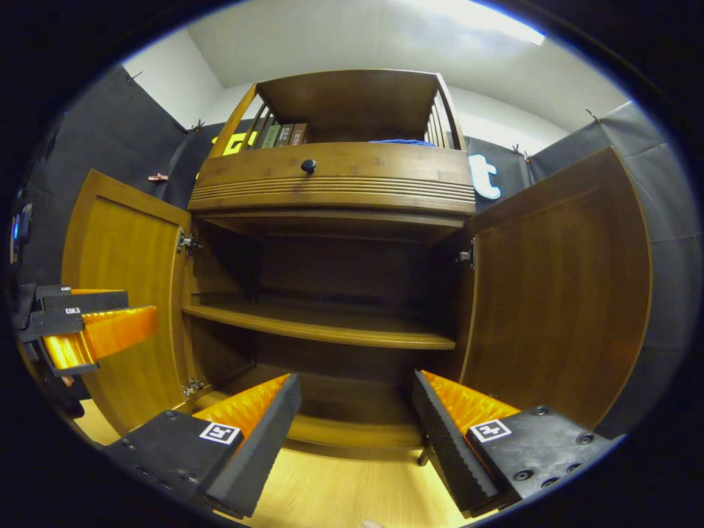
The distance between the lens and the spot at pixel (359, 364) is 70.6 centimetres.
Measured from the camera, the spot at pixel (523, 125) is 123.4 centimetres away.
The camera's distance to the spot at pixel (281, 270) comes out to 72.6 centimetres.
